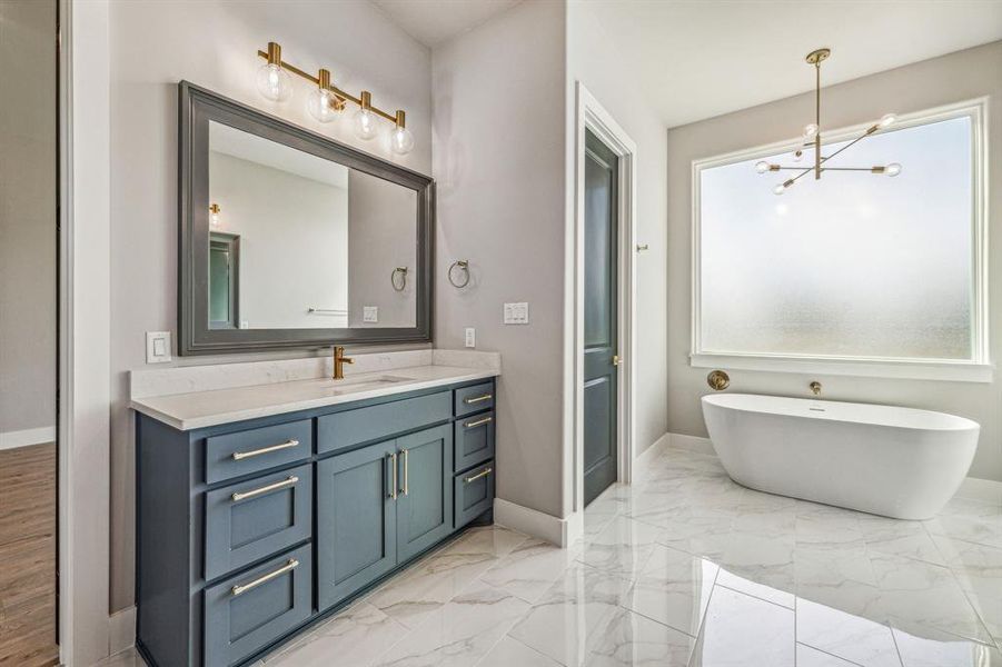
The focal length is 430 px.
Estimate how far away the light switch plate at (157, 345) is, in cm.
155.6
